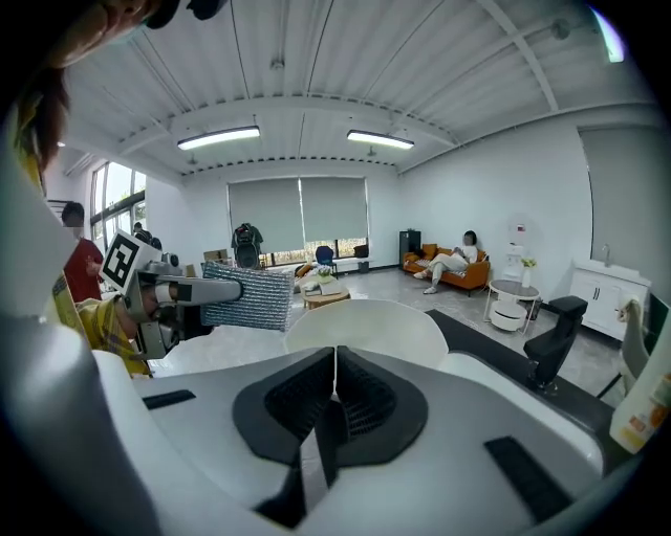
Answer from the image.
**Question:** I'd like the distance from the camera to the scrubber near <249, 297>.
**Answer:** roughly 19.4 centimeters

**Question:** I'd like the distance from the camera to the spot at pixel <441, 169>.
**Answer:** roughly 270.5 centimeters

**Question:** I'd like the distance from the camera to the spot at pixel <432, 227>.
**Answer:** roughly 330.9 centimeters

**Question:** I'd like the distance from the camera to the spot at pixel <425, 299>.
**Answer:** roughly 223.3 centimeters

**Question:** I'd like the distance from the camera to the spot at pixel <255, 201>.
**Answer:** roughly 334.6 centimeters

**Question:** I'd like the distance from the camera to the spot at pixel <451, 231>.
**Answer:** roughly 285.8 centimeters

